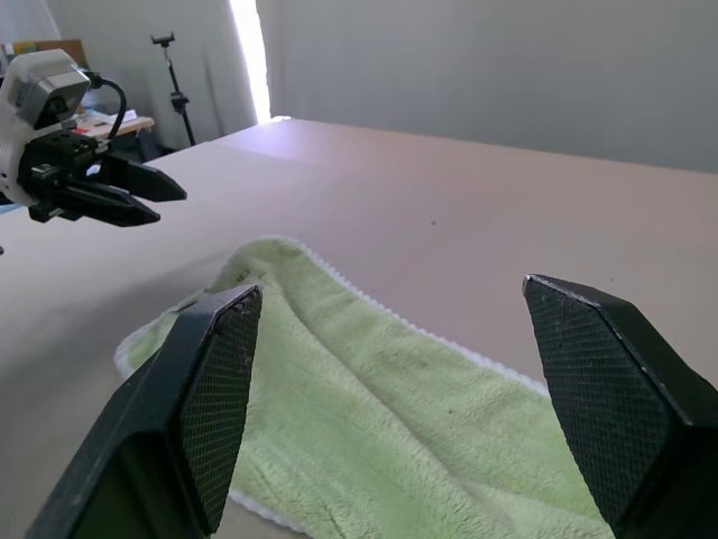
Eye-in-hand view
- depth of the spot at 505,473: 0.22 m.
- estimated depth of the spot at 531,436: 0.24 m.
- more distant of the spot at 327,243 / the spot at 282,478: The spot at 327,243.
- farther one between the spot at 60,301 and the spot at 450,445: The spot at 60,301.
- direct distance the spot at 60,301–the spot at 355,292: 0.29 m.
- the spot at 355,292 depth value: 0.38 m.
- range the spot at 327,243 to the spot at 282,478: 0.27 m.
